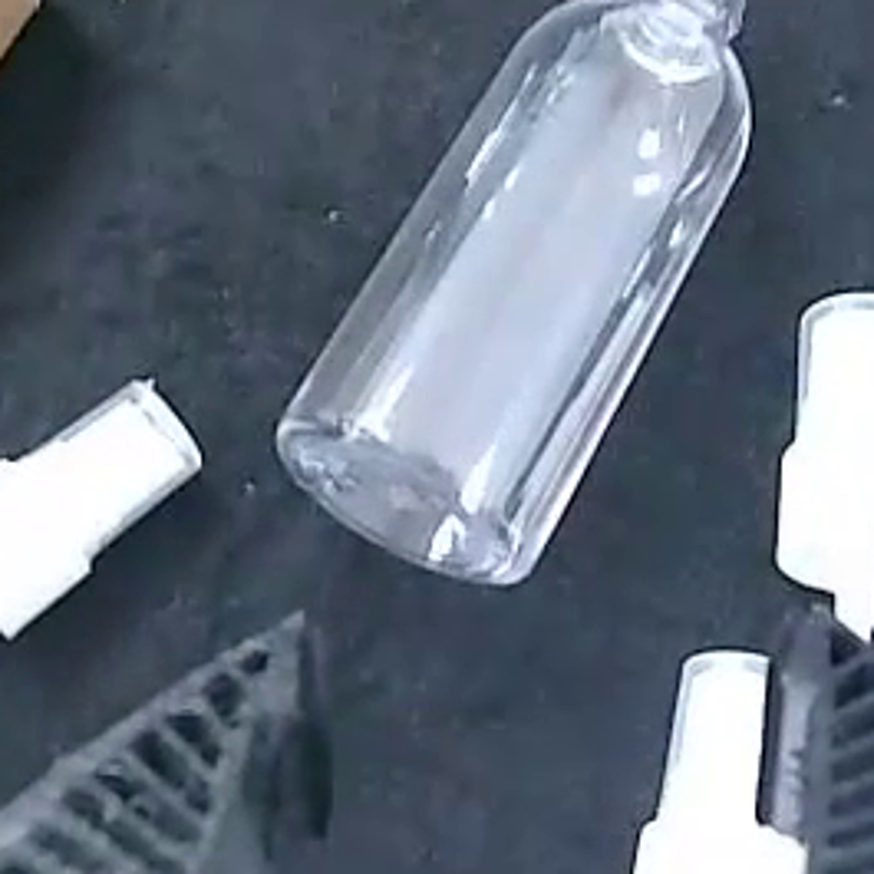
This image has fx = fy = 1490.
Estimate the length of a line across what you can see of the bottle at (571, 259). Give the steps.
Actual span: about 4.0 cm
Endpoints: (431, 186), (667, 310)
Span in pixels = sqrt((667 - 431)^2 + (310 - 186)^2) = 267 px
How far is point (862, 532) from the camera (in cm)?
20.0
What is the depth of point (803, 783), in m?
0.109
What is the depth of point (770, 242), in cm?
24.0
